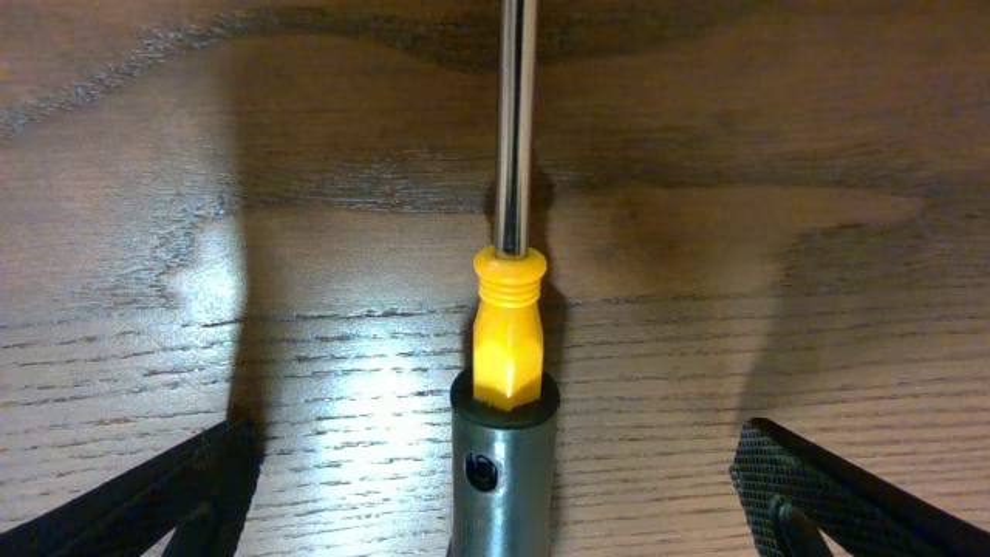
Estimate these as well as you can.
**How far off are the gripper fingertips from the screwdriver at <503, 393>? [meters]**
The fingertips are 0.024 m from the screwdriver at <503, 393>.

